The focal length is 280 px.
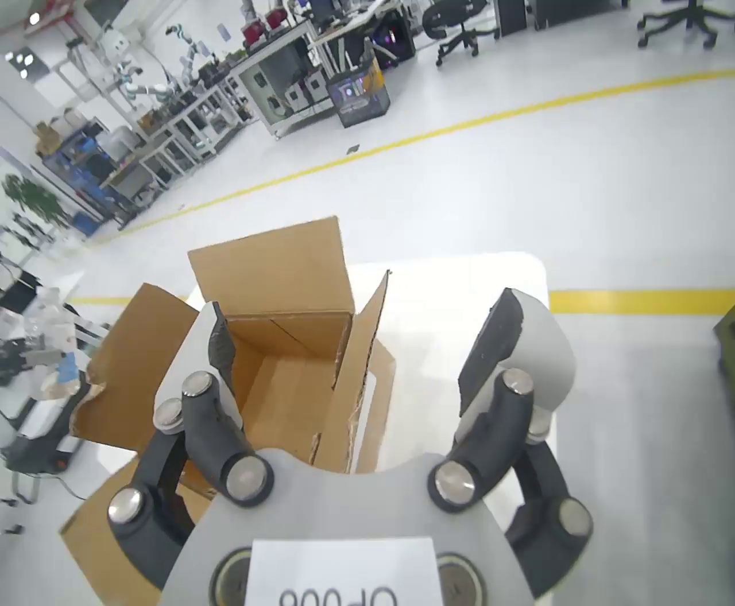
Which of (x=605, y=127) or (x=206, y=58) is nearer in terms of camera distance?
(x=605, y=127)

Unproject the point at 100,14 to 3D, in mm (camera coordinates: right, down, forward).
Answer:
(-4545, -4845, 4090)

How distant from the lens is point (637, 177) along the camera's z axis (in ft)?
3.707

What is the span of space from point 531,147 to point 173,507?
77.88 inches

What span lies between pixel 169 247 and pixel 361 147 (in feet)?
7.390

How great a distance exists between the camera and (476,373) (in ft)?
0.302

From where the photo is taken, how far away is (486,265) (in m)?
0.485

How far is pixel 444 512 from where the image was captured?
0.052 meters

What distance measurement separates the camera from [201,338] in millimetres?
97

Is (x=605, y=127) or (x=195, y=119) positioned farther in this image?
(x=195, y=119)

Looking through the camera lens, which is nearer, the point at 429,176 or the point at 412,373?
the point at 412,373

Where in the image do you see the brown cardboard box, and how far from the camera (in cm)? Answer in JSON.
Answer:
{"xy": [275, 276], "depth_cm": 37.7}

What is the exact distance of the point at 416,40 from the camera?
11.119ft

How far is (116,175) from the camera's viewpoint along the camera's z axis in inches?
152.27

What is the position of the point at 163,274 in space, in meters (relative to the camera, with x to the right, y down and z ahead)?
(-1.862, -0.148, 2.547)

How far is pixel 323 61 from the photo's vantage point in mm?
2572

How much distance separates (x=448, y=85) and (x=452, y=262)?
2.708 meters

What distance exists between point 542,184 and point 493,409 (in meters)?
1.634
